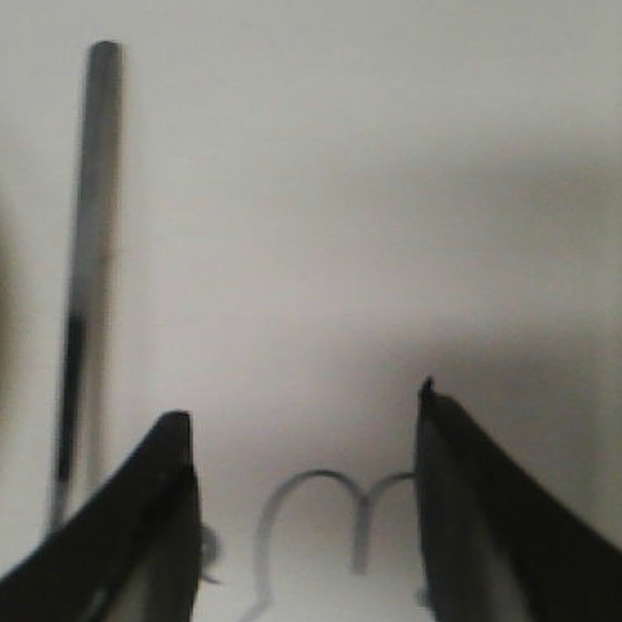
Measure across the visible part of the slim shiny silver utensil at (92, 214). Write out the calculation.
Actual size ≈ 12.9 cm
Edge pixels: (67, 508), (108, 42)
Apparent size = √((108 - 67)² + (508 - 42)²) = 468 px
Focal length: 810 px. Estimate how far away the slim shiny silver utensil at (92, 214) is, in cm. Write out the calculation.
Depth = focal length · actual size / apparent size = 810 · 12.9 / 468 = 22.3 cm
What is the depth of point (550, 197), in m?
0.207
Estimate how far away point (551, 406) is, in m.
0.196
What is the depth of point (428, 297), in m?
0.207
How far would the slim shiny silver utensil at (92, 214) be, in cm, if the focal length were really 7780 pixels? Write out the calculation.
Depth = focal length · actual size / apparent size = 7780 · 12.9 / 468 = 214.4 cm
